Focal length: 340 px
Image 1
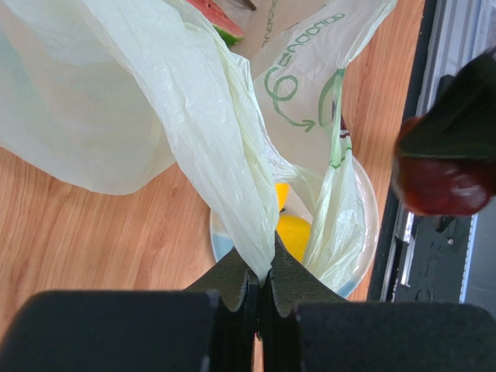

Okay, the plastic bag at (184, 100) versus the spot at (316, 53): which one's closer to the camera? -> the plastic bag at (184, 100)
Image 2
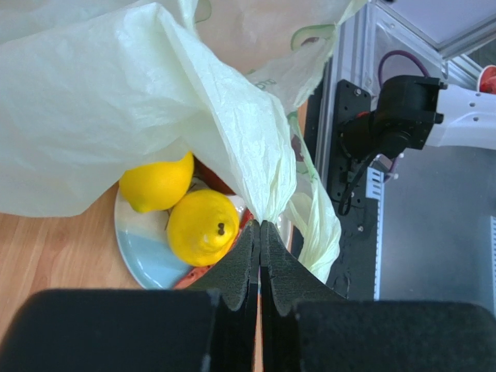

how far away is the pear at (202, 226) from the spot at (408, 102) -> about 11.0 inches
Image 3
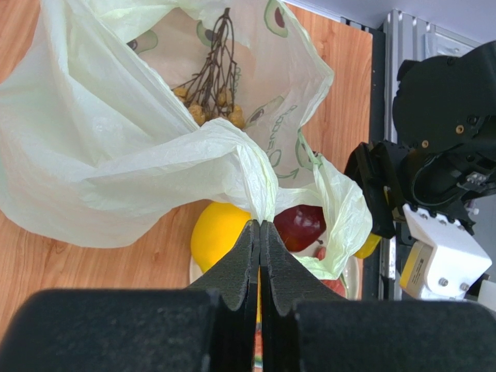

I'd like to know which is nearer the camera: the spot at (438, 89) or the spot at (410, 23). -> the spot at (438, 89)
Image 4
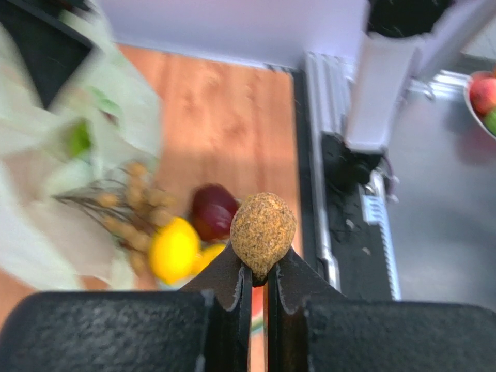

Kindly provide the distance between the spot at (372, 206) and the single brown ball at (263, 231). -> about 22.1 inches
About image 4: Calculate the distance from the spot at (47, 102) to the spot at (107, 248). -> about 9.2 inches
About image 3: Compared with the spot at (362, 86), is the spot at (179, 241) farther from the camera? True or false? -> false
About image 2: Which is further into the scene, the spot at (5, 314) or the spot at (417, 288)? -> the spot at (417, 288)
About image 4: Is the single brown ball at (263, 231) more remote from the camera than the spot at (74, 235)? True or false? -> false
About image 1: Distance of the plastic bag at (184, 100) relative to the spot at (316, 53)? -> about 3.2 inches
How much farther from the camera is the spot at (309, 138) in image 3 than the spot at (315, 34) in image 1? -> 12.3 inches
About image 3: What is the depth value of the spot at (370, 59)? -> about 21.1 inches
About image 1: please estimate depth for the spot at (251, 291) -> about 3.1 inches
